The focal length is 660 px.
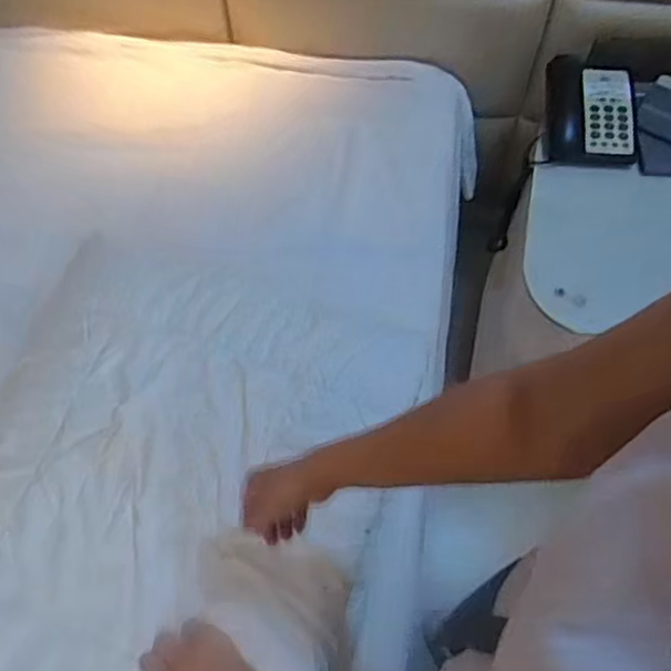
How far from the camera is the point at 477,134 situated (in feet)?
4.411

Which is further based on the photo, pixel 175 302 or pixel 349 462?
pixel 175 302

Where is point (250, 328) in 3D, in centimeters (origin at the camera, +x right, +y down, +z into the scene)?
(-11.0, -0.9, 85.7)

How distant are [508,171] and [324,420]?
0.873 meters

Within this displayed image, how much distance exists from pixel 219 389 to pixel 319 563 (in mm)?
239

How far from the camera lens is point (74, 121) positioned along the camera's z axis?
1.255m

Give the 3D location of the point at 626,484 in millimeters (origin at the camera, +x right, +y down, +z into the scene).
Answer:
(144, 74, 328)

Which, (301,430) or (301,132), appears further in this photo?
(301,132)

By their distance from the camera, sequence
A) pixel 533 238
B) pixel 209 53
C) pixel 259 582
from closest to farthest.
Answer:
pixel 259 582
pixel 533 238
pixel 209 53

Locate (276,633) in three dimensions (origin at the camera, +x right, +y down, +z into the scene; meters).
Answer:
(-0.064, 0.323, 0.716)

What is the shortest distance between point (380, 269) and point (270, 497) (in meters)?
0.494

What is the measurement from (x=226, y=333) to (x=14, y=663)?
425mm

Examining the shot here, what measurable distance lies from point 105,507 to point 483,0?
1002 millimetres

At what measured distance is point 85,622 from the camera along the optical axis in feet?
2.369

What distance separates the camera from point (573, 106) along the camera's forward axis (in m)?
1.152

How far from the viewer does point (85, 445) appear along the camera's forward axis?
0.796 metres

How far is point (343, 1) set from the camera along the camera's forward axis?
1.165 metres

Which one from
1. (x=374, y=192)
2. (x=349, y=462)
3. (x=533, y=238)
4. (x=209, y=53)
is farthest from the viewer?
(x=374, y=192)

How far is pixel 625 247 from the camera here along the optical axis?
1046 millimetres

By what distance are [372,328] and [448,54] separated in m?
0.613

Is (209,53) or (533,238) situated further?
(209,53)

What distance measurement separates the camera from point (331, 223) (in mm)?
1409

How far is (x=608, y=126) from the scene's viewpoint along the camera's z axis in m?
1.110
